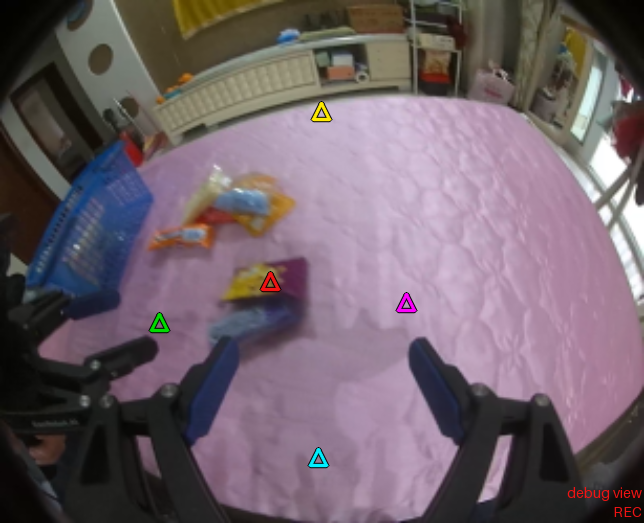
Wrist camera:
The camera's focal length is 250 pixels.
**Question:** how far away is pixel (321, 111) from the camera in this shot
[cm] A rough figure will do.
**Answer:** Pixel (321, 111) sits 37 cm from the camera.

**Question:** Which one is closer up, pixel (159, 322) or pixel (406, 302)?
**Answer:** When pixel (159, 322) and pixel (406, 302) are compared by distance to the camera, the closer is pixel (406, 302).

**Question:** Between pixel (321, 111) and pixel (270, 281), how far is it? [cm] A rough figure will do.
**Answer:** A string stretched from pixel (270, 281) to pixel (321, 111) would measure 34 cm.

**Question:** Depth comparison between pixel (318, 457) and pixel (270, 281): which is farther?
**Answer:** Given pixel (318, 457) and pixel (270, 281), the farther one from the lens is pixel (270, 281).

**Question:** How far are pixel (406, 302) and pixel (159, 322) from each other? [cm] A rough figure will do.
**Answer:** Measured point to point, pixel (406, 302) and pixel (159, 322) are 26 cm apart.

